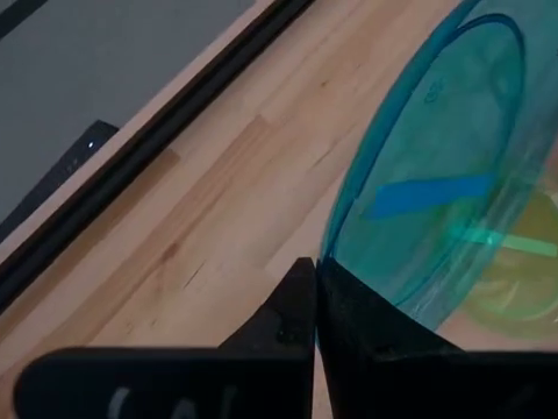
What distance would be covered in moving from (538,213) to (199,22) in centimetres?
125.8

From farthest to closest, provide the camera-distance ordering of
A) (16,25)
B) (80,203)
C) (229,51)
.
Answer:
1. (16,25)
2. (229,51)
3. (80,203)

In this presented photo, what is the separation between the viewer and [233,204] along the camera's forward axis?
0.325 m

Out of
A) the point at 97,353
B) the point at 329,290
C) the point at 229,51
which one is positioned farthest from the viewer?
the point at 229,51

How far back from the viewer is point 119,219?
0.316m

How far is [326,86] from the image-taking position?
0.354 meters

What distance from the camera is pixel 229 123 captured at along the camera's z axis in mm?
340

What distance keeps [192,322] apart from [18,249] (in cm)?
14.4

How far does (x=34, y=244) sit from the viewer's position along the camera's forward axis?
11.55 inches

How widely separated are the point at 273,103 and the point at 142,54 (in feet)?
3.602

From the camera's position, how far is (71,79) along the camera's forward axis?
1224 mm

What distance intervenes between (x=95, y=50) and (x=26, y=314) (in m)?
1.205

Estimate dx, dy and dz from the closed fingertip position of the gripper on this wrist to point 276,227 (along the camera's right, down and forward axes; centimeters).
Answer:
(-1.4, -0.5, 21.4)

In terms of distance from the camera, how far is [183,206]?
322mm

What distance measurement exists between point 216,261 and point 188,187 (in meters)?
0.068

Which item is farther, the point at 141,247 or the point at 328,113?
the point at 328,113

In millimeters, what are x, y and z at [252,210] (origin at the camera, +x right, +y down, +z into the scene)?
(-22, 1, 325)

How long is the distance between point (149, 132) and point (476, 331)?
324 mm

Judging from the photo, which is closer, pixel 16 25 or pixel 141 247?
pixel 141 247

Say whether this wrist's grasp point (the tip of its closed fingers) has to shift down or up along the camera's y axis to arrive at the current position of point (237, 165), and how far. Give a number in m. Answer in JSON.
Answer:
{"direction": "up", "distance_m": 0.058}

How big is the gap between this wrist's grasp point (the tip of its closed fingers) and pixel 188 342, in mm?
225

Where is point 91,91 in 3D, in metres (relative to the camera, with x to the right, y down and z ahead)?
(-0.604, -0.380, 1.218)

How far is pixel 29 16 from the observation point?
126.4cm

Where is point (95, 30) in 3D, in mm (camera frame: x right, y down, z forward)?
(-615, -599, 1270)

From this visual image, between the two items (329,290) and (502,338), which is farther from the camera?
(502,338)

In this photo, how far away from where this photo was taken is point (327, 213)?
1.077ft

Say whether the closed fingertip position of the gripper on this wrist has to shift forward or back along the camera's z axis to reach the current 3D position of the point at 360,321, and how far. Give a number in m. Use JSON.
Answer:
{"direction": "back", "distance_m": 0.042}
